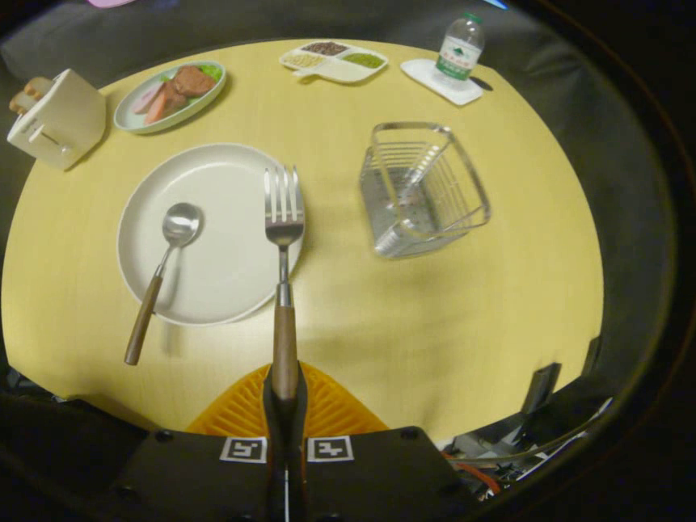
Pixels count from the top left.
Of the spot at pixel (492, 197) and the spoon at pixel (148, 309), the one in front from the camera's view is the spoon at pixel (148, 309).
Depth-wise, of the spot at pixel (499, 242) and the spot at pixel (427, 366), the nearer is the spot at pixel (427, 366).
Taking depth into account, the spot at pixel (474, 396) and the spoon at pixel (148, 309) are 0.357 metres apart.
The range from the camera to the spot at pixel (194, 345) is 0.222 metres.
The camera sees the spot at pixel (474, 396) at a depth of 0.240 metres.
